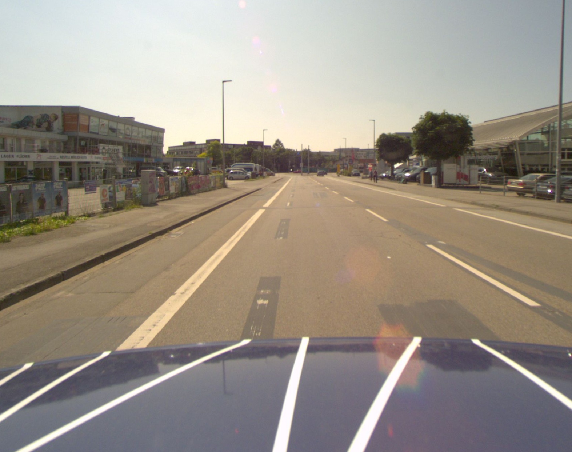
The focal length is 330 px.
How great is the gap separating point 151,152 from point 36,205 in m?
67.2

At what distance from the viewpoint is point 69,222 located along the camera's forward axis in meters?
9.69

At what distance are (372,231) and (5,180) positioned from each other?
39.6 m

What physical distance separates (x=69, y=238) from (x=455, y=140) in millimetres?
26904

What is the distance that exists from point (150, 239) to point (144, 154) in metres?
70.2

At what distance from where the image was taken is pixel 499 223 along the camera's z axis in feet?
34.9

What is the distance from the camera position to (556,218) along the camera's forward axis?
35.7 feet

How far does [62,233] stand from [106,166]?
46189mm

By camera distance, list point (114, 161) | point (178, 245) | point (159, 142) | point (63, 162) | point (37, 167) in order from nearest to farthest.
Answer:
point (178, 245) → point (37, 167) → point (63, 162) → point (114, 161) → point (159, 142)

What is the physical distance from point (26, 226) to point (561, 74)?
1954 cm

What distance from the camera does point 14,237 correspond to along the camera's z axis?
7684 millimetres

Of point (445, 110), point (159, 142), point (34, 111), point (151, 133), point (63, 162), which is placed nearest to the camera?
point (445, 110)

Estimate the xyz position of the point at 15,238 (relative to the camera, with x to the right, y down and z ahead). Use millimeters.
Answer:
(-5802, 199, 7680)

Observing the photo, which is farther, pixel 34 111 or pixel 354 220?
pixel 34 111

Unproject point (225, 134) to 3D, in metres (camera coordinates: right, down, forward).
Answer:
(-5.05, -7.92, 27.85)

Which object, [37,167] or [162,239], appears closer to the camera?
[162,239]

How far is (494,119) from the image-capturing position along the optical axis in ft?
162

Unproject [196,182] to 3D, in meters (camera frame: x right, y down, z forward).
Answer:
(-5.61, -2.90, 21.27)

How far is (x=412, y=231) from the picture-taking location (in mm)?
8877

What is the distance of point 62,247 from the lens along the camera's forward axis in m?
7.34

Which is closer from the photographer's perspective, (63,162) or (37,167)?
(37,167)

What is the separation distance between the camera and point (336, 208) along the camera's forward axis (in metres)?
14.0

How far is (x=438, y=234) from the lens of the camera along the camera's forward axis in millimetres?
8379
